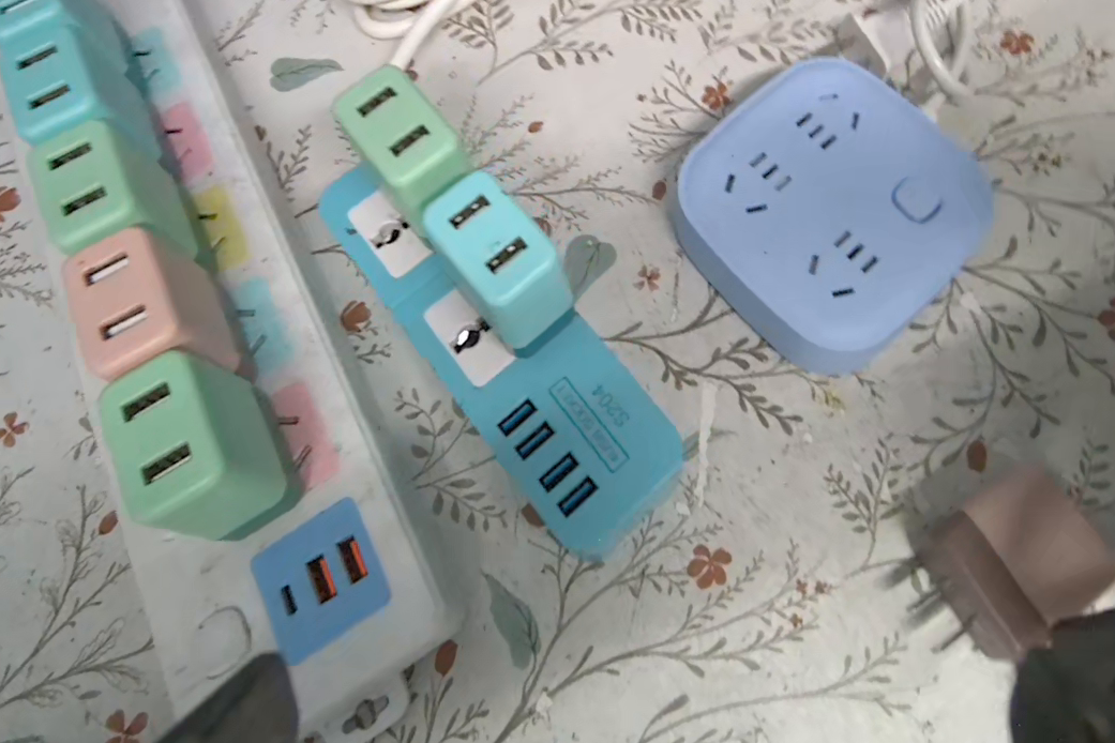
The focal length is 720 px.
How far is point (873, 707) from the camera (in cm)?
22.9
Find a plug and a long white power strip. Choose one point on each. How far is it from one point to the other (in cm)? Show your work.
Plug: at (503, 260), depth ≈ 20.8 cm
Long white power strip: at (211, 621), depth ≈ 21.2 cm
Difference in the image plane ≈ 13.2 cm
Depth difference = 21.2 - 20.8 = 0.4 cm
Straight-line distance = √(difference in the image plane² + depth difference²) = √(13.2² + 0.4²) = 13.2 cm
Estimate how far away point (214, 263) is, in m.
0.26
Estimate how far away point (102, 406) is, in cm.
19.2
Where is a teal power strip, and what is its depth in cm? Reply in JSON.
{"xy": [582, 438], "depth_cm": 23.2}
